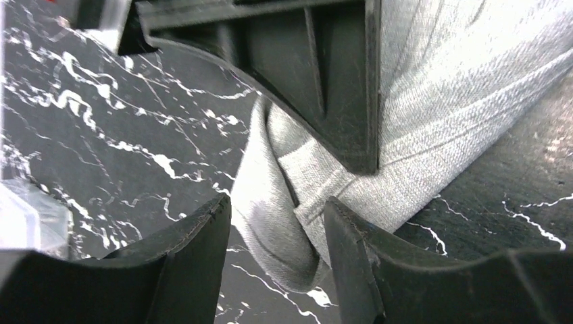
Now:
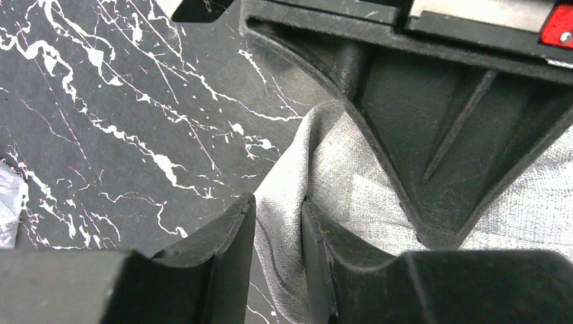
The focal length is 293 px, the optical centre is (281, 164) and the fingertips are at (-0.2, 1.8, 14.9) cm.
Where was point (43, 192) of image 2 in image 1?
[81, 213]
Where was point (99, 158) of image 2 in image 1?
[117, 172]
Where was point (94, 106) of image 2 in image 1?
[107, 130]
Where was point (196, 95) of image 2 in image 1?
[176, 96]
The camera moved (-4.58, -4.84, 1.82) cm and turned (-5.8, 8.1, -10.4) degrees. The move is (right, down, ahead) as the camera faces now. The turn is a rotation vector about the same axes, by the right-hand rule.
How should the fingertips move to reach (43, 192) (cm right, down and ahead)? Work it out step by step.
In image 1: (81, 213)
Lens distortion: small
Without the rotation = (81, 213) rotated by (5.8, -8.1, 10.4) degrees = (11, 142)
Parallax in y = 142 - 192 = -50 px
Pixels from centre = 142 - 164 = -22 px
Depth = (focal length * move down - pixels from centre * move ahead) / parallax = (293 * (-4.84) - (-22) * 1.82) / (-50) = (-1418.12 - (-40.04)) / (-50) = -1378.08 / (-50) = 27.6 cm
Right of the camera ~ -22.7 cm
Down from the camera ~ 2.6 cm
Offset = (right, down, depth) - fingertips = (-22.7, 2.6, 27.6) - (-0.2, 1.8, 14.9) = (-22.5, 0.8, 12.7) cm
Between the fingers? no
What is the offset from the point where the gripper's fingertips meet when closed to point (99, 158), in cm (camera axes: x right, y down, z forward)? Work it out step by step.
In image 1: (117, 172)
Lens distortion: small
Without the rotation = (117, 172) rotated by (5.8, -8.1, 10.4) degrees = (60, 105)
Parallax in y = 105 - 158 = -53 px
Pixels from centre = 105 - 164 = -59 px
Depth = (focal length * move down - pixels from centre * move ahead) / parallax = (293 * (-4.84) - (-59) * 1.82) / (-53) = (-1418.12 - (-107.38)) / (-53) = -1310.74 / (-53) = 24.7 cm
Right of the camera ~ -15.5 cm
Down from the camera ~ -0.6 cm
Offset = (right, down, depth) - fingertips = (-15.5, -0.6, 24.7) - (-0.2, 1.8, 14.9) = (-15.3, -2.4, 9.8) cm
Between the fingers? no
